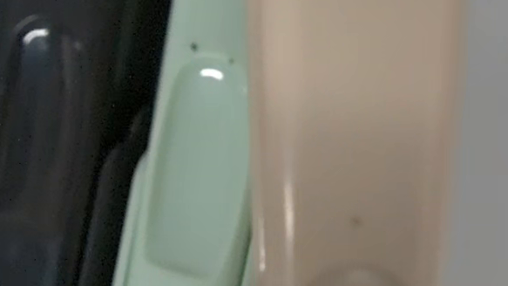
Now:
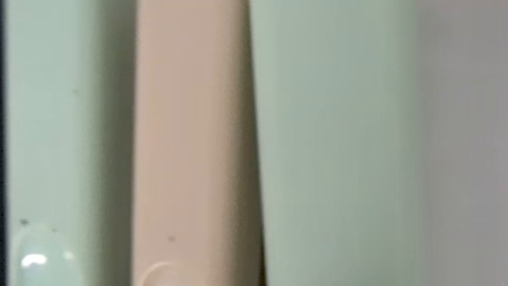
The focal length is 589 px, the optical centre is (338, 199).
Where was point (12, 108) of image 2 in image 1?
out of view
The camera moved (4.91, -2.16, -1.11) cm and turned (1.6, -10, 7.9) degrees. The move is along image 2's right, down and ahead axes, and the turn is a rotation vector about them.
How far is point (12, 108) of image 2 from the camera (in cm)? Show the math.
In image 1: out of view, so can't triangulate
Depth by eye ≈ 11.1 cm
